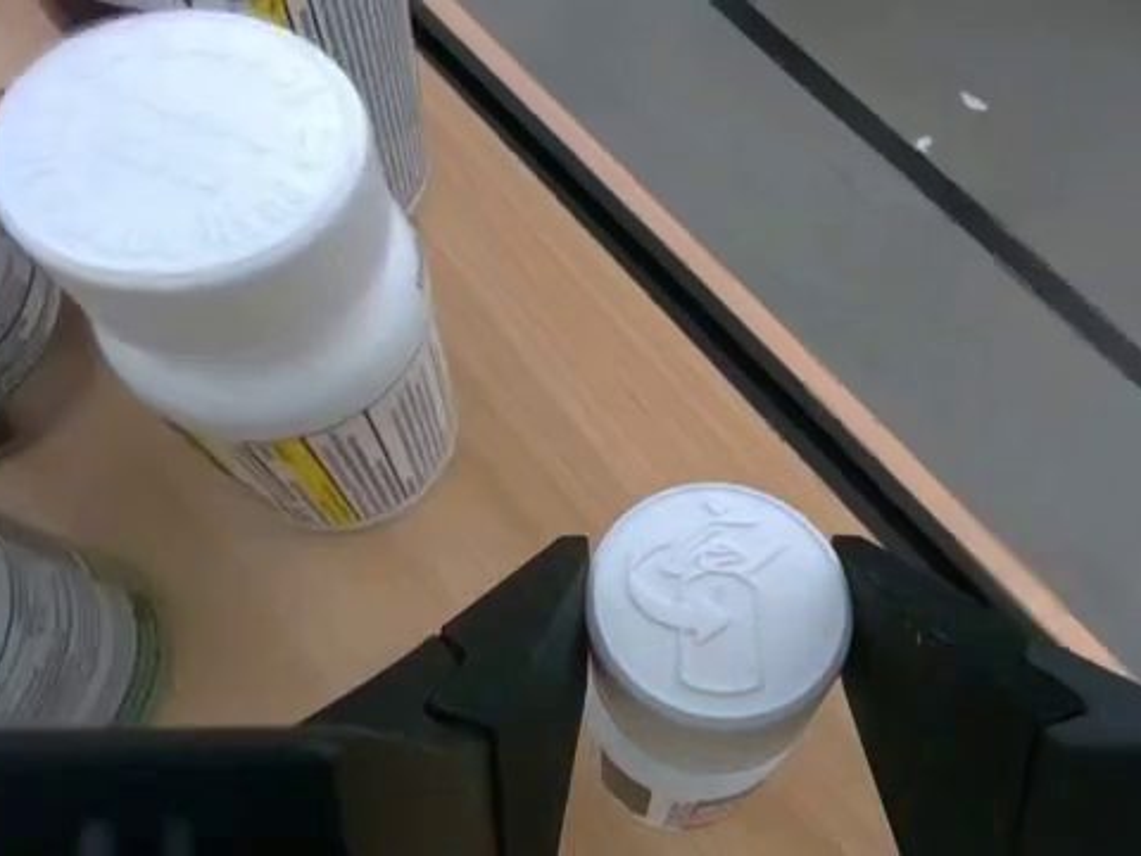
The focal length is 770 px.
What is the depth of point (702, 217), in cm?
126.6
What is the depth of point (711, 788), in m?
0.10
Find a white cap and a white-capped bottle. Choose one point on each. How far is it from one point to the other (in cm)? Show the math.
White cap: pixel (716, 583), depth ≈ 9.5 cm
White-capped bottle: pixel (184, 167), depth ≈ 9.1 cm
Gap across the image ≈ 8.1 cm
Depth gap = 9.5 − 9.1 = 0.4 cm
Distance = √(gap across the image² + depth gap²) = √(8.1² + 0.4²) = 8.1 cm
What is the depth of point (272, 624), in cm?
16.1
